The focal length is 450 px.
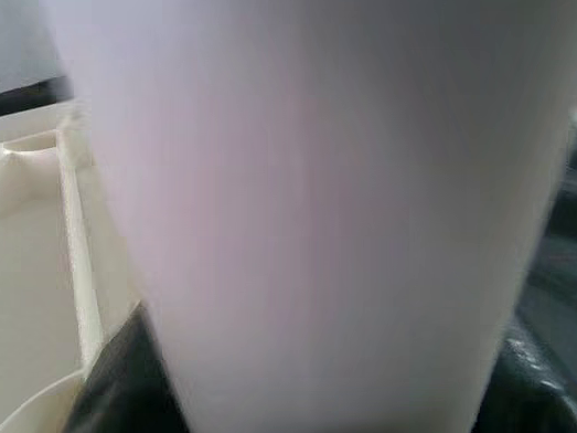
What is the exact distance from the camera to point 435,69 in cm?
4.3

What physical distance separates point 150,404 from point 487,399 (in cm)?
4.5

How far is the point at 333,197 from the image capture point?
4.9cm

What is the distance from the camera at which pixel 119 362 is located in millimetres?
60

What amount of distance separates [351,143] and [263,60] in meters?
0.012

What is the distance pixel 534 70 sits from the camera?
0.046 m

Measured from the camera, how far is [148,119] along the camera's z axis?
2.03 inches

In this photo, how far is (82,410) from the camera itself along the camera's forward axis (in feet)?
0.183

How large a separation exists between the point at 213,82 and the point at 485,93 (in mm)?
28

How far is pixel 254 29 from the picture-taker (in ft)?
0.141

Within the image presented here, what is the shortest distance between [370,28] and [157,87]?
24 millimetres

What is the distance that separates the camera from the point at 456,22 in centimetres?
4.2

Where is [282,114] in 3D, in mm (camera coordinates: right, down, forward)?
(-1, -11, 46)

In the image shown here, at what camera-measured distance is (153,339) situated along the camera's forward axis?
62 mm

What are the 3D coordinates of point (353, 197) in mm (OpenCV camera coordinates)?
(7, -2, 49)

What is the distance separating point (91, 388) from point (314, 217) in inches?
1.48

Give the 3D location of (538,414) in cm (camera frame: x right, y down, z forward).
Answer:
(3.2, 2.6, 5.9)
